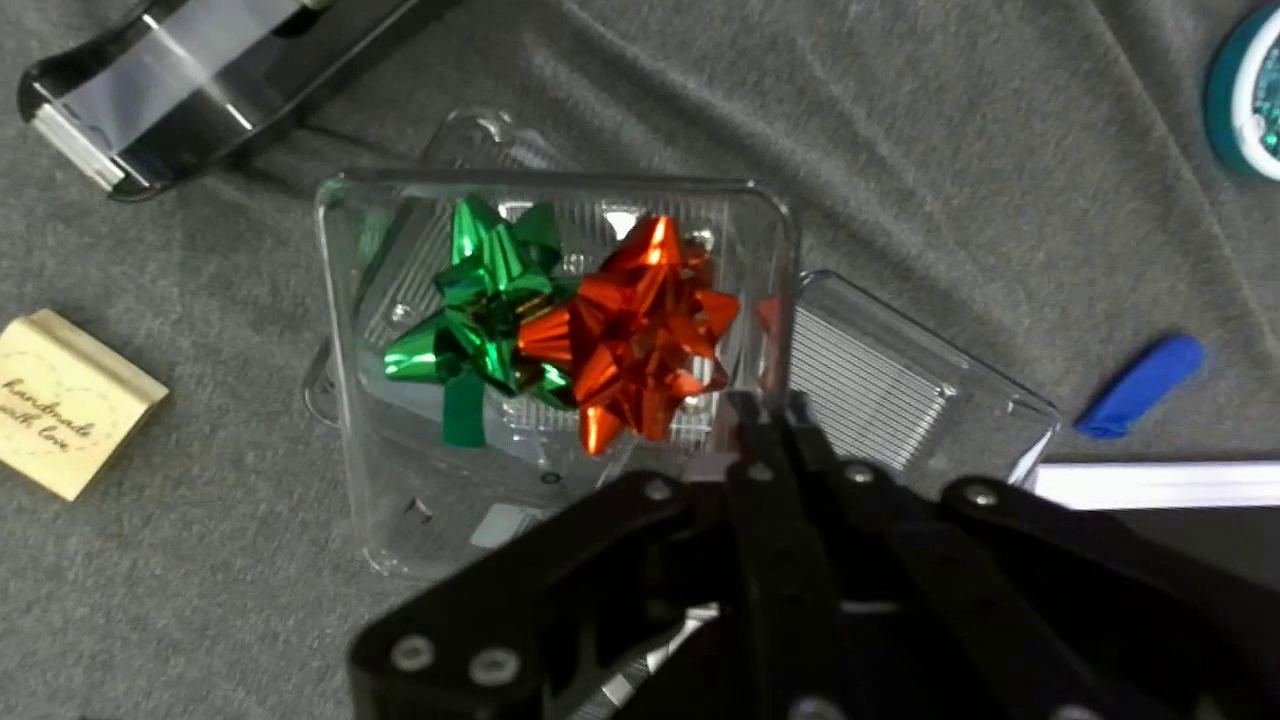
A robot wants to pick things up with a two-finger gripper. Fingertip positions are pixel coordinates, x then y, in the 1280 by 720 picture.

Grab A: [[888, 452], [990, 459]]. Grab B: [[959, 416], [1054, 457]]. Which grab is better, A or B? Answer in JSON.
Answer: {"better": "B", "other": "finger_hits_object"}

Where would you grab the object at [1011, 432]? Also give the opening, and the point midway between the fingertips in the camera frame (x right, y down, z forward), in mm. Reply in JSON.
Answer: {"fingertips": [[953, 417], [1062, 439]], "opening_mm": 55, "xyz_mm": [162, 28, 322]}

